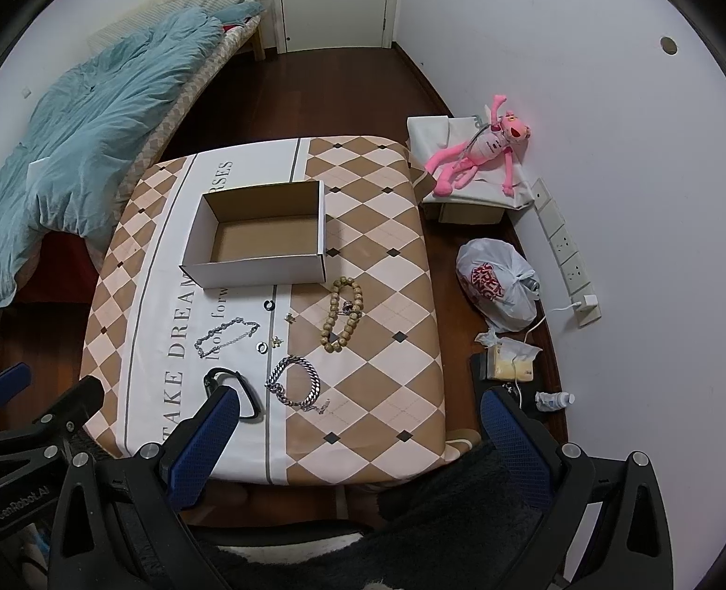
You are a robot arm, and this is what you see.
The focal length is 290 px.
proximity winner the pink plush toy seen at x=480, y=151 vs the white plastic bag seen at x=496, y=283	the white plastic bag
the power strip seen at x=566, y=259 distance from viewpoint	64.0 centimetres
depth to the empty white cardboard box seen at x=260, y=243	39.3 centimetres
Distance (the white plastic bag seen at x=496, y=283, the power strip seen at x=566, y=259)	22.8 centimetres
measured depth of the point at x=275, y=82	142.2 centimetres
